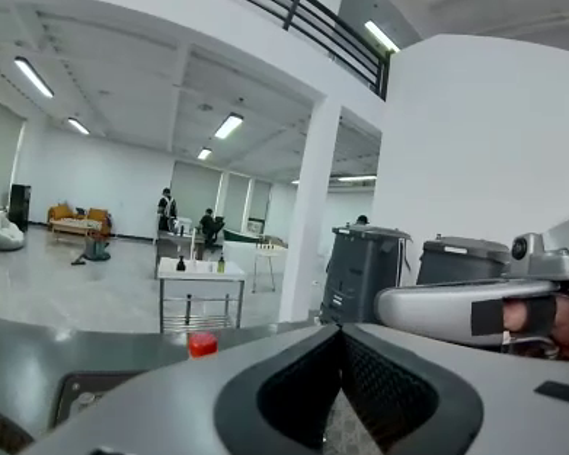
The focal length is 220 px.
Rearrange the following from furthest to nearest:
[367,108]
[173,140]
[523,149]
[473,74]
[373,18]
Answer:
[173,140] → [373,18] → [367,108] → [473,74] → [523,149]

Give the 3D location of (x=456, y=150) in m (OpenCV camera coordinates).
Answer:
(1.599, -0.748, 1.603)

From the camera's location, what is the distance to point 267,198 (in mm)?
6043

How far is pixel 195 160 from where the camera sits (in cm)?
572.7

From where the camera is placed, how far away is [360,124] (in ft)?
7.90

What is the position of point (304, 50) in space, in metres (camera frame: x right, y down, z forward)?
(0.117, -1.711, 1.769)

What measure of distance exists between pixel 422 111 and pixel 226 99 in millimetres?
2600

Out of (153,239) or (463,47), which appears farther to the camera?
(153,239)

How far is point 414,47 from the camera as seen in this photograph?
2.06 meters

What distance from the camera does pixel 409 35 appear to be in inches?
113.41

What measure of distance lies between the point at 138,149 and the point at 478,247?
701.4cm

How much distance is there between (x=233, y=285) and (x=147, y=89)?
3.04 metres

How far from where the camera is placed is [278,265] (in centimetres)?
488.8

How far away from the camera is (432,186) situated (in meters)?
1.81

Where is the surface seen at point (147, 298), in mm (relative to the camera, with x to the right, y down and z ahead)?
(-1769, 896, 2654)

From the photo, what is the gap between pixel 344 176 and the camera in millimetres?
5052

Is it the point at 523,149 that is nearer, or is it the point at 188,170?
the point at 523,149

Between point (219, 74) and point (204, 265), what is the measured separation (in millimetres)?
2155

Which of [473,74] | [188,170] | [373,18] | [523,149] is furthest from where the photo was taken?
[188,170]

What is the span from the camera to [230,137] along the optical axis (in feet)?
14.45

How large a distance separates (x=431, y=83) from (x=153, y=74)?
3.41m

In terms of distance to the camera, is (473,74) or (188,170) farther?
(188,170)

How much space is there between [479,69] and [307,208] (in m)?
2.32
